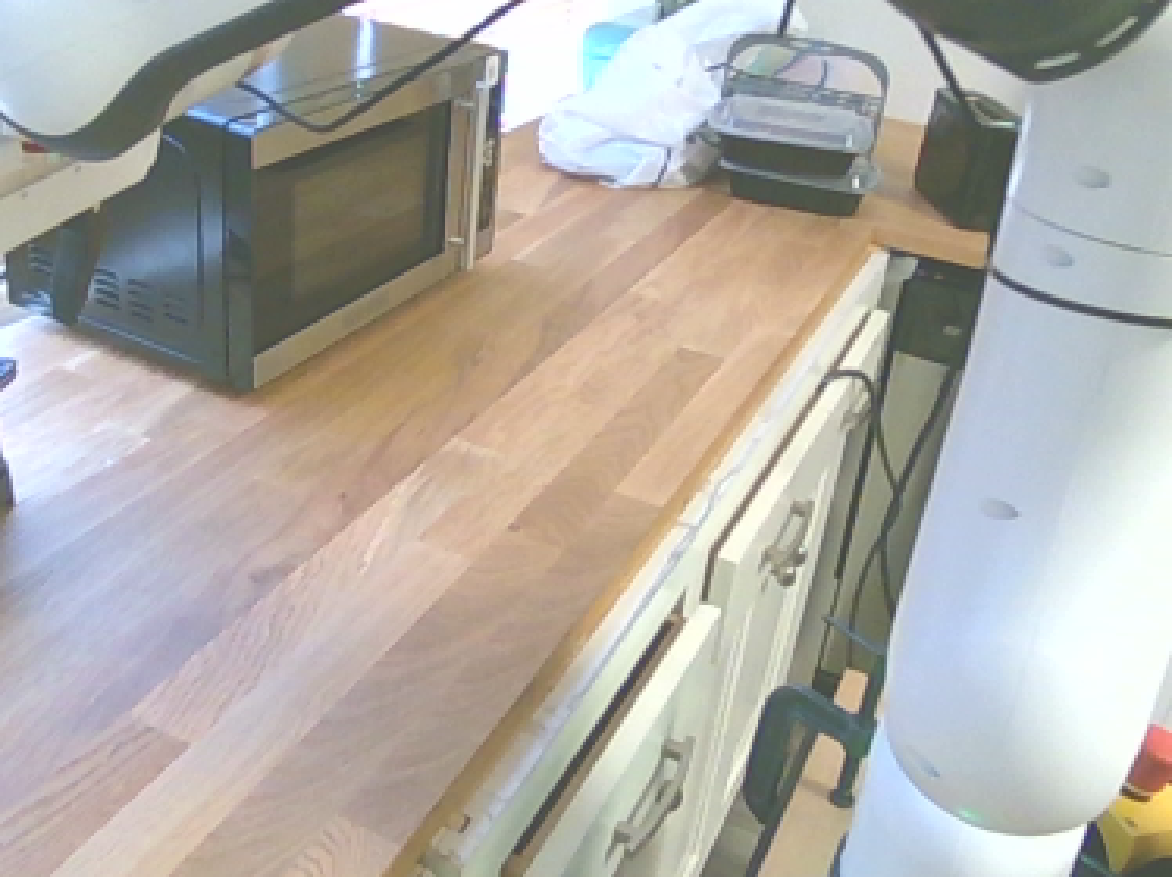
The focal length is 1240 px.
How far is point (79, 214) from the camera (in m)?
0.770
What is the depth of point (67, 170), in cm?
71.9
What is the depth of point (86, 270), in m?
0.799
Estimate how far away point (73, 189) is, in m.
0.733
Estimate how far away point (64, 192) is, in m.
0.726
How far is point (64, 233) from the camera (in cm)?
78.2
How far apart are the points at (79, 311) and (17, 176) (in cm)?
15.0
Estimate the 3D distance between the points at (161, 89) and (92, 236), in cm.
29.7
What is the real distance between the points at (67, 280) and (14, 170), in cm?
13.5
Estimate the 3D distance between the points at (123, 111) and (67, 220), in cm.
27.7
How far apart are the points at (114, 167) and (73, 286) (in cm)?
9.1
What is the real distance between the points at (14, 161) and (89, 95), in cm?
17.8
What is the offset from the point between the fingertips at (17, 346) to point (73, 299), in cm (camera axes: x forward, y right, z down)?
2.0, 2.8, -3.1
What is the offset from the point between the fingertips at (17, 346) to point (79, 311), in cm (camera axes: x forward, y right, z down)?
2.9, 2.9, -2.3
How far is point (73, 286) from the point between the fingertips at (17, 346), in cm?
5.1
